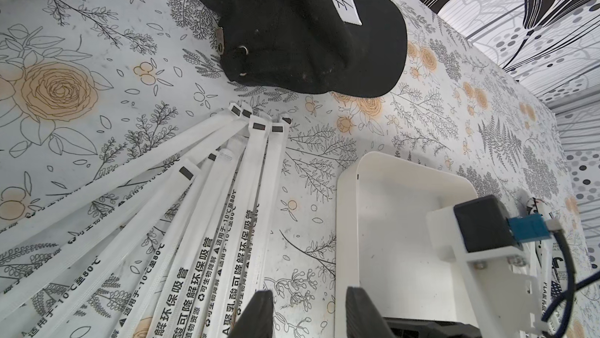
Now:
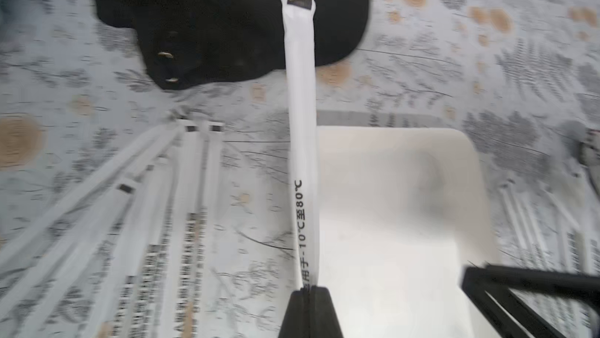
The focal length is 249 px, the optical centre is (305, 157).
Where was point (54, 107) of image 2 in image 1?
[115, 67]
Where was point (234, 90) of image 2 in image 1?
[291, 99]
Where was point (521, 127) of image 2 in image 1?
[491, 186]
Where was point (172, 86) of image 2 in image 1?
[240, 80]
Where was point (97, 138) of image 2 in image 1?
[157, 112]
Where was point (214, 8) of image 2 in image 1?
[304, 22]
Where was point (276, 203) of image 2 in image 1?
[318, 215]
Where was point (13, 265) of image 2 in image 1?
[44, 238]
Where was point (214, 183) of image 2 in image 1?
[267, 185]
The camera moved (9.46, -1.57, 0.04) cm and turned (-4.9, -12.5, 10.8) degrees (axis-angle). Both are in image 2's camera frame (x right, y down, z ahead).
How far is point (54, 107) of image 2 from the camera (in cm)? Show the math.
In image 1: (115, 67)
Lens distortion: small
With the camera's turn undone = (115, 67) rotated by (4.9, 12.5, -10.8) degrees = (173, 85)
Shift in x = 173 − 54 = 119 px
Pixels from centre = 173 − 305 = -132 px
Depth = (focal length × move right − pixels from centre × move ahead) / shift = (249 × 9.46 − (-132) × 0.04) / 119 = (2355.54 − (-5.28)) / 119 = 2360.82 / 119 = 19.8 cm
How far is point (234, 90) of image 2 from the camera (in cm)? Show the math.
In image 1: (291, 99)
Lens distortion: small
With the camera's turn undone = (291, 99) rotated by (4.9, 12.5, -10.8) degrees = (333, 74)
Shift in x = 333 − 234 = 99 px
Pixels from centre = 333 − 305 = 28 px
Depth = (focal length × move right − pixels from centre × move ahead) / shift = (249 × 9.46 − 28 × 0.04) / 99 = (2355.54 − 1.12) / 99 = 2354.42 / 99 = 23.8 cm
